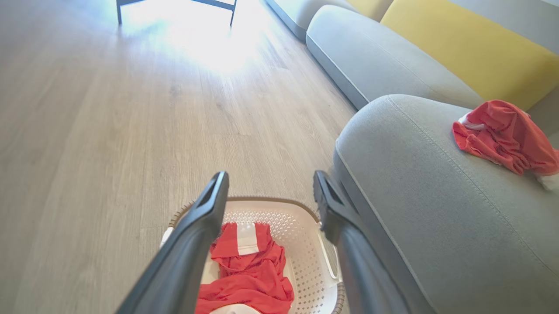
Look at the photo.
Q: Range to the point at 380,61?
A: ~1.029 meters.
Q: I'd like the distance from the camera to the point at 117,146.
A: ~0.584 meters.
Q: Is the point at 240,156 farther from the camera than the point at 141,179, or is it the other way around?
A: The point at 240,156.
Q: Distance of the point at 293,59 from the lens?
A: ~1.430 meters.
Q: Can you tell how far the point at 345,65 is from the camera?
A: ~1.237 meters.
